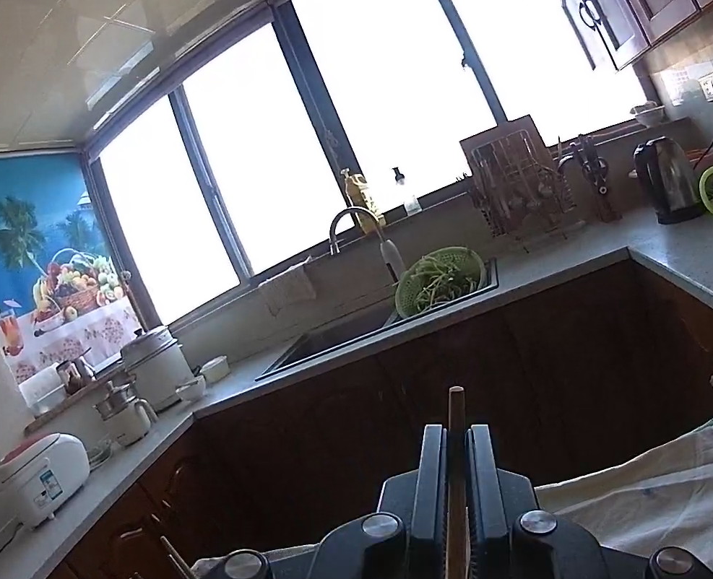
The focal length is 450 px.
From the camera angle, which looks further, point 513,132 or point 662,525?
point 513,132

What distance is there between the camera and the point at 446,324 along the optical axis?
3.597ft

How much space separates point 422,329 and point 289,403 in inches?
18.51

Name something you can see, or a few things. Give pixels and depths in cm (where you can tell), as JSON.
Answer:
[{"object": "kettle", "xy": [670, 181], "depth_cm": 89.7}, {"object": "wooden chopstick", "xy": [456, 549]}]

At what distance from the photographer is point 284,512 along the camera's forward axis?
140.7 centimetres

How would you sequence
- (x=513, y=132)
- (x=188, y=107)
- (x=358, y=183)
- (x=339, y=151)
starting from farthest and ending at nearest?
1. (x=188, y=107)
2. (x=339, y=151)
3. (x=358, y=183)
4. (x=513, y=132)

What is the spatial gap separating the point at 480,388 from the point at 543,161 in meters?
0.765

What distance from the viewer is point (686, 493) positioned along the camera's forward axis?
11.22 inches

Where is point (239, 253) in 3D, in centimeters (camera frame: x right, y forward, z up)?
(-56.1, 207.1, 17.6)

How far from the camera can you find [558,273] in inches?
39.03

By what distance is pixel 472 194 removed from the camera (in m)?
1.377

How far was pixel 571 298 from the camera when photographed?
99.3cm

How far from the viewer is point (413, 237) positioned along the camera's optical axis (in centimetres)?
161.8

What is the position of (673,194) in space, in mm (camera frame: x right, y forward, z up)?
(781, 898, 261)

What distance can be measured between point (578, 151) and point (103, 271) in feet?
7.332

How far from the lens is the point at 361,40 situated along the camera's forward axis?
1.707 meters

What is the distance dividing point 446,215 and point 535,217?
1.125 ft

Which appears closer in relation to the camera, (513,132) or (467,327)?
(467,327)
